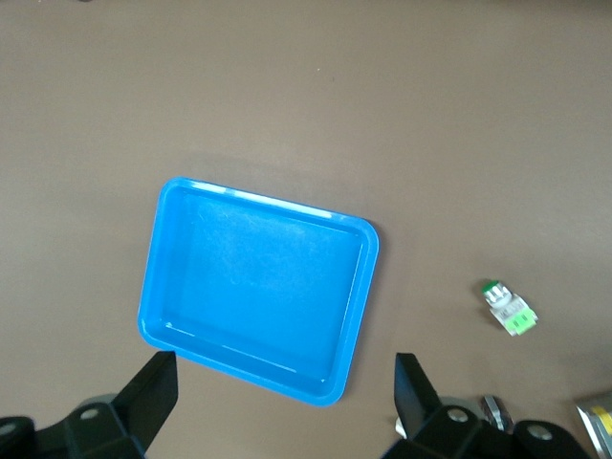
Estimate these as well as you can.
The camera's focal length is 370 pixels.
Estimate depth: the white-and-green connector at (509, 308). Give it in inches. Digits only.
17.2
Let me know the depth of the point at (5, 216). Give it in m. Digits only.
0.663
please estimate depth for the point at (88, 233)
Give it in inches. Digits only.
24.4
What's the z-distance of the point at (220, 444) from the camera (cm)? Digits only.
57.5
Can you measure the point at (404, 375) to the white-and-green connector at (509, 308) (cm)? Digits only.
36.5
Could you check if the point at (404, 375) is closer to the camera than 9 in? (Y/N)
Y
